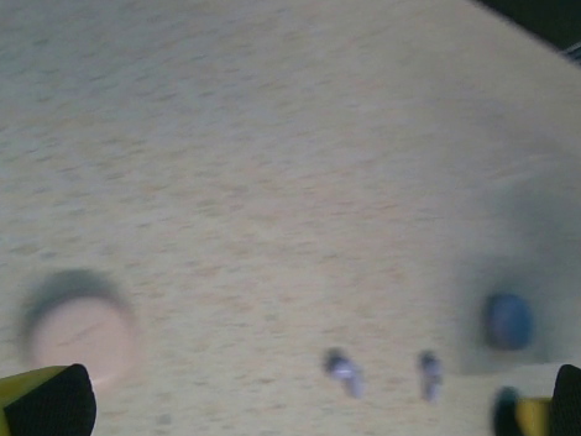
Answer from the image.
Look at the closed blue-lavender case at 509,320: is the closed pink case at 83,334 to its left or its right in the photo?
left
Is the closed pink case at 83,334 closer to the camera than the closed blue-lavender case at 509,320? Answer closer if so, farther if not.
closer
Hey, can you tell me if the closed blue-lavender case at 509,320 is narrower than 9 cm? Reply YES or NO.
YES
